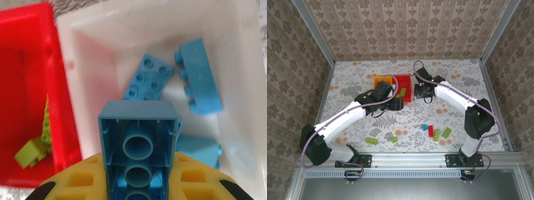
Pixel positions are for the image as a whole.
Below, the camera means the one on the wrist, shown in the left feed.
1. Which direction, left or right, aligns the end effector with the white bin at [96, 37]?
left
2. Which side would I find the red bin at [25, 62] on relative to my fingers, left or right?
left
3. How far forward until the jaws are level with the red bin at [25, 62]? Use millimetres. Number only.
144
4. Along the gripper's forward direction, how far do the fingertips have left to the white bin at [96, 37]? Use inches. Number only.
2.8
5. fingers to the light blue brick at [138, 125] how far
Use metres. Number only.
0.033
